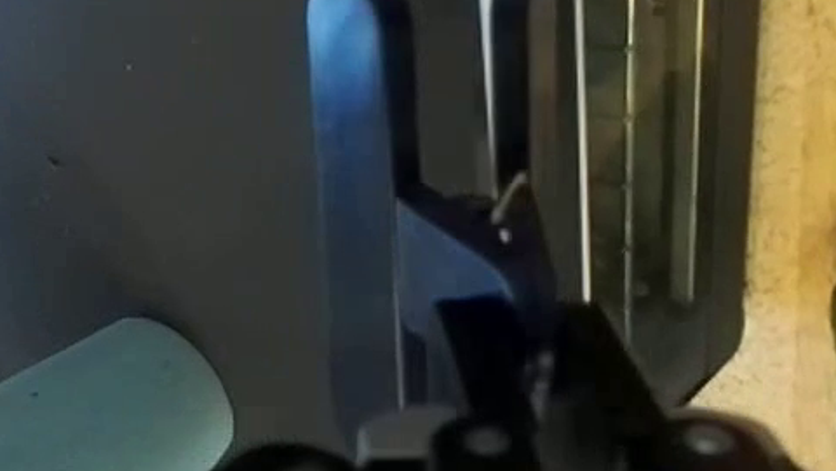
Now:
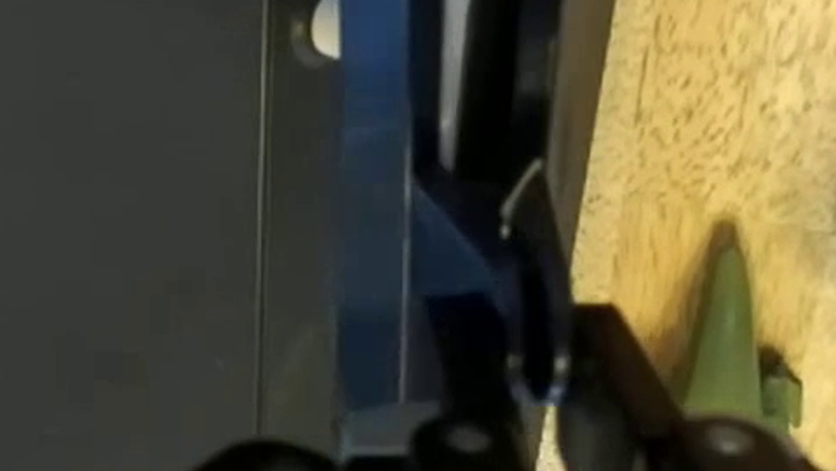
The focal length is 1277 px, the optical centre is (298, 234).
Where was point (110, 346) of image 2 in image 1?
[307, 194]
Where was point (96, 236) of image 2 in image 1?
[288, 109]
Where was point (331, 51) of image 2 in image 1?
out of view
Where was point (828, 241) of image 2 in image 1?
out of view
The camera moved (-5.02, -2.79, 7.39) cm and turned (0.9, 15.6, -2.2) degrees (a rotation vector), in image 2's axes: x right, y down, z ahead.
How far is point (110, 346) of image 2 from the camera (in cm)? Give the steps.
Match in image 1: (307, 194)
Lens distortion: small
Corrected for the turn = (307, 194) rotated by (-0.9, -15.6, 2.2) degrees = (-47, 207)
Parallax in x = -47 - 110 = -157 px
Pixels from centre = -47 - 298 = -345 px
Depth = (focal length * move right - pixels from centre * move ahead) / parallax = (1277 * (-5.02) - (-345) * 7.39) / (-157) = (-6410.54 - (-2549.55)) / (-157) = -3860.99 / (-157) = 24.6 cm
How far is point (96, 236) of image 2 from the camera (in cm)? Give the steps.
Match in image 1: (288, 109)
Lens distortion: small
Corrected for the turn = (288, 109) rotated by (-0.9, -15.6, 2.2) degrees = (-64, 118)
Parallax in x = -64 - 96 = -160 px
Pixels from centre = -64 - 298 = -362 px
Depth = (focal length * move right - pixels from centre * move ahead) / parallax = (1277 * (-5.02) - (-362) * 7.39) / (-160) = (-6410.54 - (-2675.18)) / (-160) = -3735.36 / (-160) = 23.3 cm
